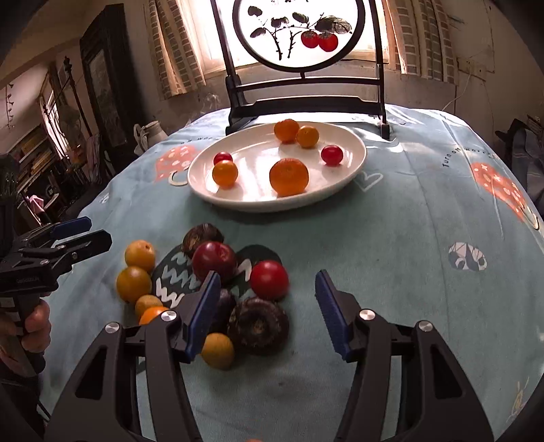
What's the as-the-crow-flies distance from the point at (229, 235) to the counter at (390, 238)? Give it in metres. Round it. 0.16
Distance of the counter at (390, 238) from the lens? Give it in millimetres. 173
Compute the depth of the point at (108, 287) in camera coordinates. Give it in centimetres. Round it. 19
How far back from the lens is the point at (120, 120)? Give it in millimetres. 1144
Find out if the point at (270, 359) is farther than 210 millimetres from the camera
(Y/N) N
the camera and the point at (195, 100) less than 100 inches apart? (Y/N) Y
